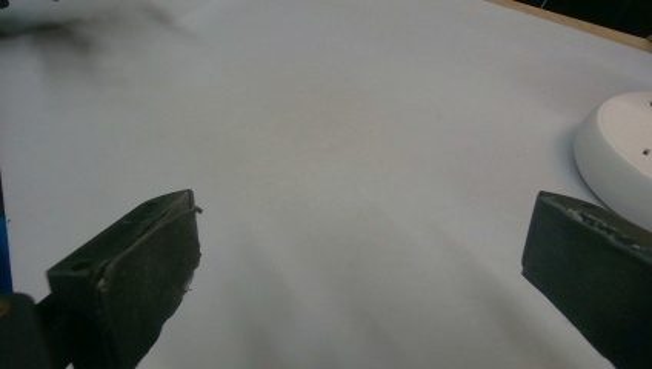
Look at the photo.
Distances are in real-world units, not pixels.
Pixel (571, 223) lies at a distance from pixel (19, 197) of about 9.9 inches.
The depth of pixel (463, 294) is 5.8 inches.
By my estimate, pixel (571, 223) is 2.9 inches from the camera.
Pixel (165, 294) has a depth from the camera of 2.8 inches.
Pixel (399, 268) lies at roughly 6.1 inches from the camera.
The distance between the lens and pixel (368, 255) is 6.3 inches.
